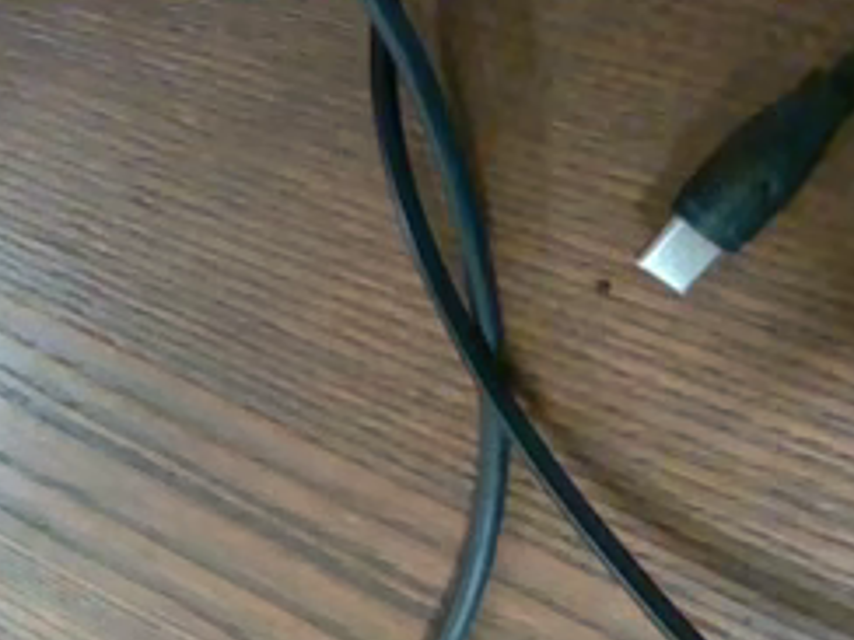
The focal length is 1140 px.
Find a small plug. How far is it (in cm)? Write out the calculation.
Location: (743, 183)
Opposite edges: (651, 276), (846, 80)
Apparent size = √((846 − 651)² + (276 − 80)²) = 276 px
Actual size ≈ 3.0 cm
Distance from the camera = focal length × actual size / apparent size = 1140 × 3.0 / 276 = 12.4 cm
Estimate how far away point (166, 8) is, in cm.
16.3
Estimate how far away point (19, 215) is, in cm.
18.2
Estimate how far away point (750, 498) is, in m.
0.139
